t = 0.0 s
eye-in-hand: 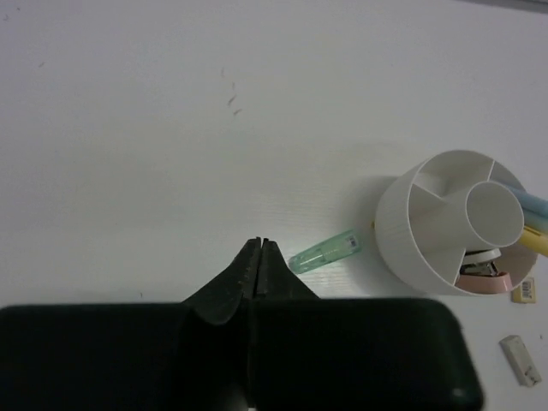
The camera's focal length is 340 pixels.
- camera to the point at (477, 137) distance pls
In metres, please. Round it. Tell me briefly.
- Estimated at 0.47 m.
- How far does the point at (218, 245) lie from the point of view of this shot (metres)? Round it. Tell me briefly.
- Roughly 0.37 m.
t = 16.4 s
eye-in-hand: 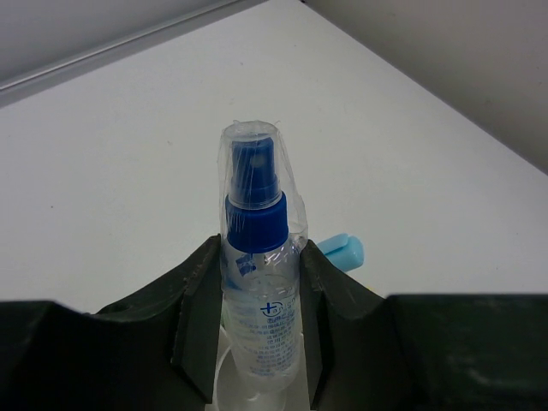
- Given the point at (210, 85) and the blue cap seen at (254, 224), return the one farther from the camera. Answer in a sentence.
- The farther one is the point at (210, 85).
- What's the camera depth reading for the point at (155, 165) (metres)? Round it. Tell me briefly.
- Roughly 0.36 m.
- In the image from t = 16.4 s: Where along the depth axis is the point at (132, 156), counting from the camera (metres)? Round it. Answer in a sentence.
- That's 0.36 m.
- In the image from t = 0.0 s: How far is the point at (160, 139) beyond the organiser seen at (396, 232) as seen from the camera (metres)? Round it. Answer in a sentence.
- The gap is 0.05 m.
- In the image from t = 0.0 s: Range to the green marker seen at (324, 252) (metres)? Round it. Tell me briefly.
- About 0.38 m from the camera.
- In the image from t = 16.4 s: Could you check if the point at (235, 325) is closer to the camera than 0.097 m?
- no
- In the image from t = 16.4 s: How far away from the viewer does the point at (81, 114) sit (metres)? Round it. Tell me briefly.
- About 0.37 m.
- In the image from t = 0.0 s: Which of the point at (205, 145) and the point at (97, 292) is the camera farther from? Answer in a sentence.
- The more distant is the point at (205, 145).
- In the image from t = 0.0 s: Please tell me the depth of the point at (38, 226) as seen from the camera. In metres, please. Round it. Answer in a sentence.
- It's about 0.34 m away.
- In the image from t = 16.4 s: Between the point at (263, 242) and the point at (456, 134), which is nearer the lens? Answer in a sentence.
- The point at (263, 242) is closest.
